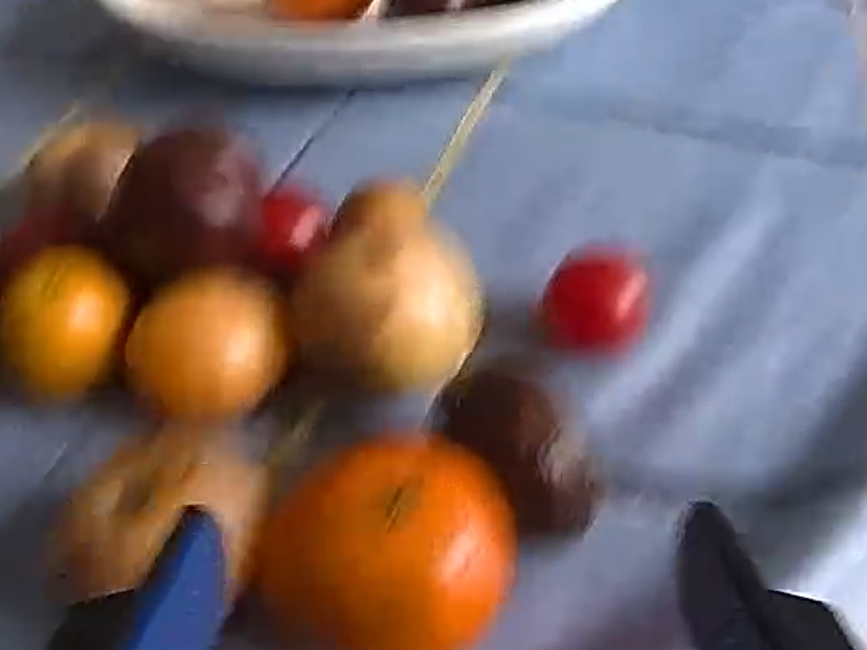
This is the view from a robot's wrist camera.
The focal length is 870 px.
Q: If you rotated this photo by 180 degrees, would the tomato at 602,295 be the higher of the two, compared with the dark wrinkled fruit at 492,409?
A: no
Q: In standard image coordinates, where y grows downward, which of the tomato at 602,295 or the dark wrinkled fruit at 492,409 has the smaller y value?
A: the tomato
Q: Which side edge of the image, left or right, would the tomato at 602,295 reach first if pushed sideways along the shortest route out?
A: right
